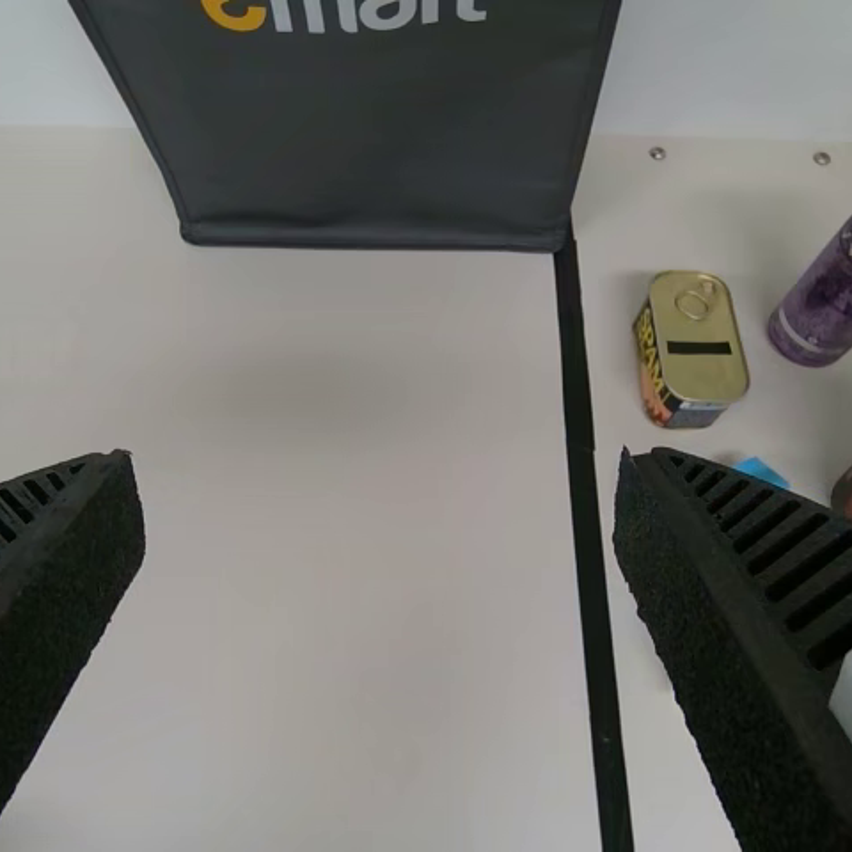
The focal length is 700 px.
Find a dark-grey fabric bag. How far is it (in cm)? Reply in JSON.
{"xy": [375, 153], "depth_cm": 46.3}
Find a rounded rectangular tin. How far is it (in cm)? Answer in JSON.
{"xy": [691, 348], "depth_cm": 45.6}
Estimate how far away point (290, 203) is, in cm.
50.6
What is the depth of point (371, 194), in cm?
49.7
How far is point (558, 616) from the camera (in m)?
0.43
